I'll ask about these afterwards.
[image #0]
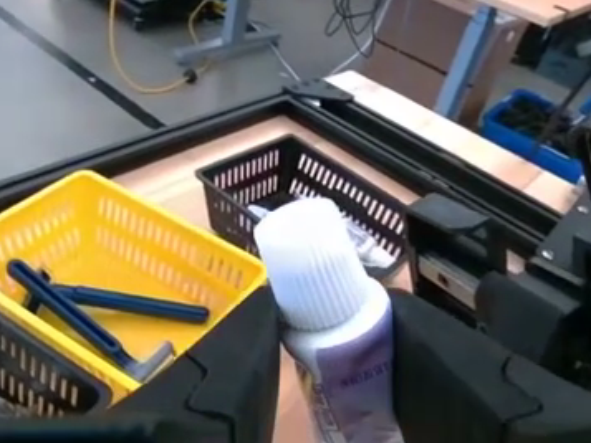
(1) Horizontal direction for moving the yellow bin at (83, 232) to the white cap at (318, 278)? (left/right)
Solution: right
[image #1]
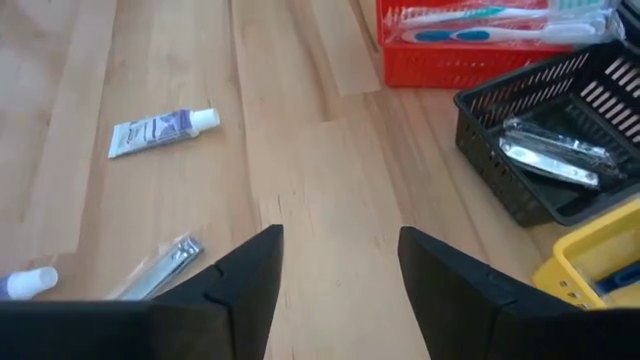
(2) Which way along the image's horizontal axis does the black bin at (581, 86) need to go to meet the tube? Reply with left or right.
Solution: left
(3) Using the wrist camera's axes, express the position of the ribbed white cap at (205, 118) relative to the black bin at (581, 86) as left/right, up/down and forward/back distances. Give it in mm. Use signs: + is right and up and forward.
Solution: [-331, -30, -4]
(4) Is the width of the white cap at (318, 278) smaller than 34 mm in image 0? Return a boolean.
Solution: true
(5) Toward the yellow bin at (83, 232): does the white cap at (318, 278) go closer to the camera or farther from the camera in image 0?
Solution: farther
